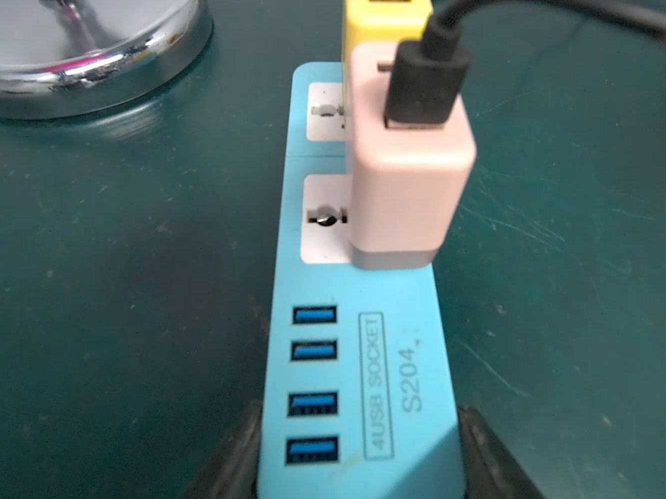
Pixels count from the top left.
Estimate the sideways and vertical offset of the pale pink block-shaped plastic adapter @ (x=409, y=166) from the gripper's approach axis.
Right: 0.9 cm and up: 6.9 cm.
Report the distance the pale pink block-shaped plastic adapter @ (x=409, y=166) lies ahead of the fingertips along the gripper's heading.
~0.6 cm.
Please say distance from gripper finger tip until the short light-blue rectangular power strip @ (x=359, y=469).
~2.2 cm.
